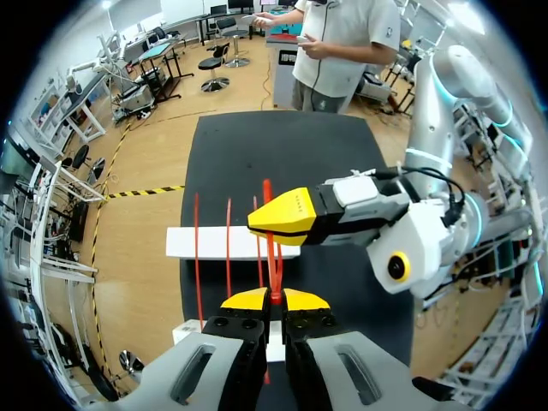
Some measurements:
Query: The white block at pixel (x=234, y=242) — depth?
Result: Approx. 340 mm.
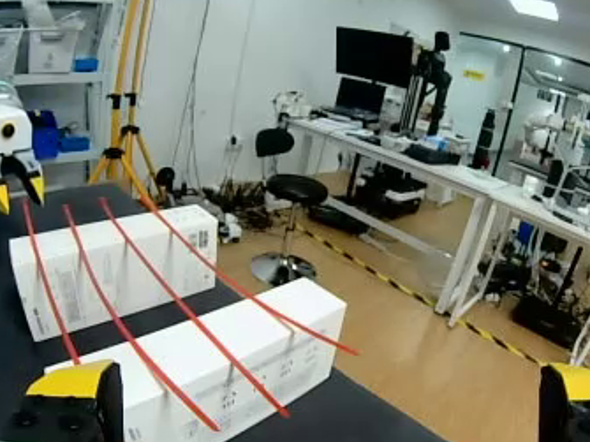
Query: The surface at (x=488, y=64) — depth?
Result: Approx. 4572 mm.
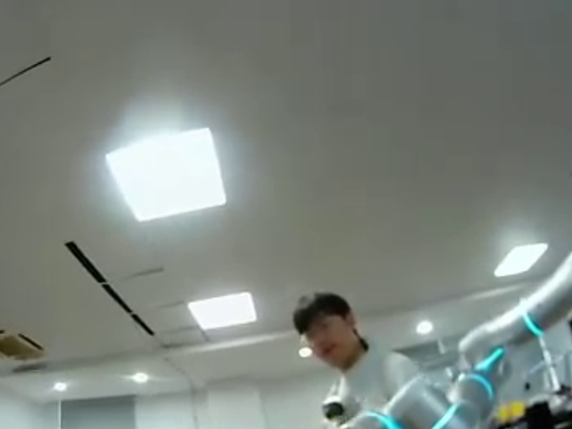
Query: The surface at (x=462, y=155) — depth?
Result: Approx. 2260 mm.
